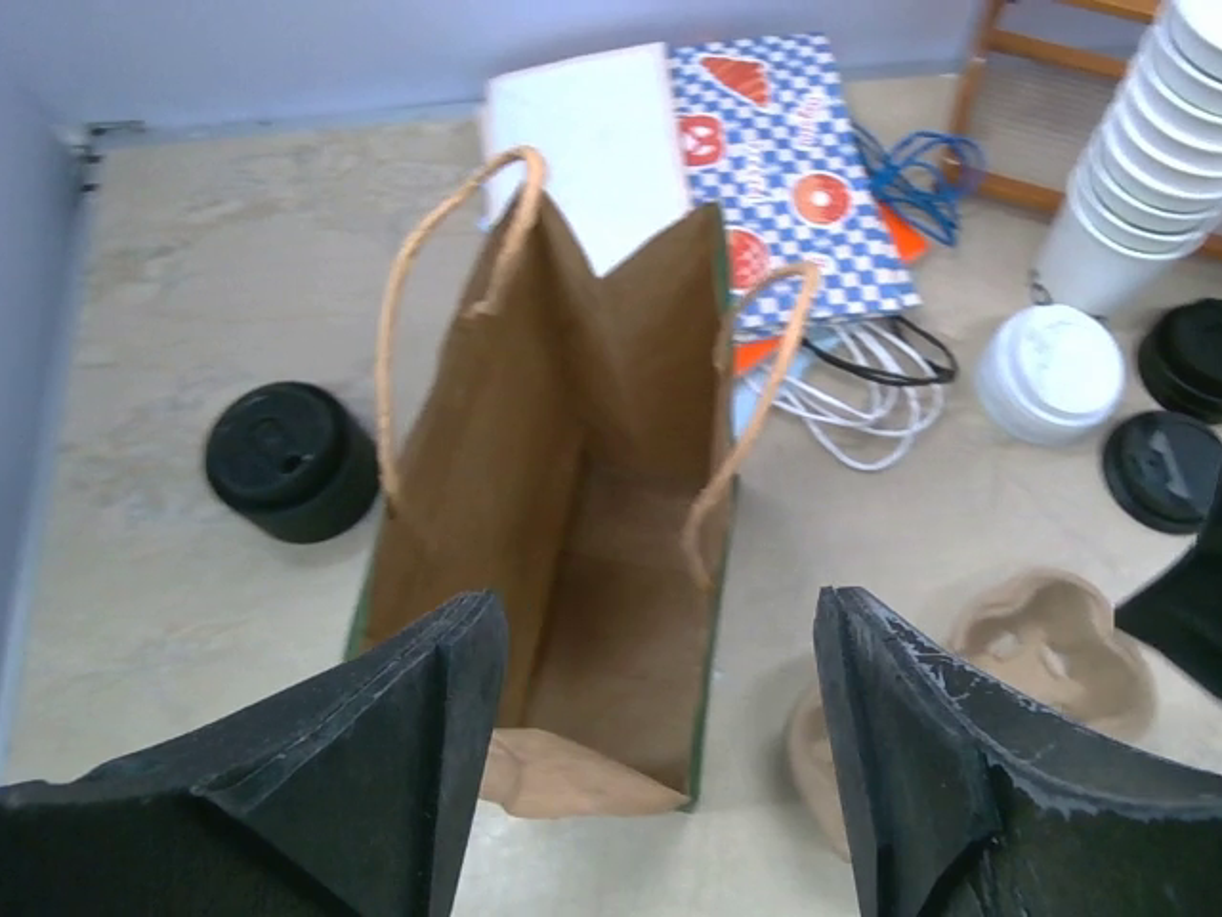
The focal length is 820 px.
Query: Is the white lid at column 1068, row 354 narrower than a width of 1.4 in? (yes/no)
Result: no
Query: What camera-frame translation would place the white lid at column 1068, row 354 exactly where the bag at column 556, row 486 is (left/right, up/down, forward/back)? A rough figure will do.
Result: left by 13 in; down by 3 in; back by 4 in
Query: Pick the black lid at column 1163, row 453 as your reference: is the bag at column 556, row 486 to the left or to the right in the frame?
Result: left
